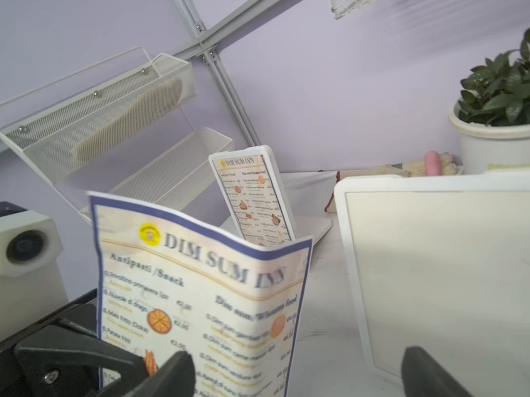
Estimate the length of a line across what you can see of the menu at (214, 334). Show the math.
True size: about 12.4 cm
Opposite edges: (98, 315), (293, 348)
Size in the image = sqrt((293 - 98)^2 + (348 - 315)^2) = 198 px
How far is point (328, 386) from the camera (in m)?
0.31
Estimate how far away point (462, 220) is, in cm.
18.0
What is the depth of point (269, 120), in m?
0.77
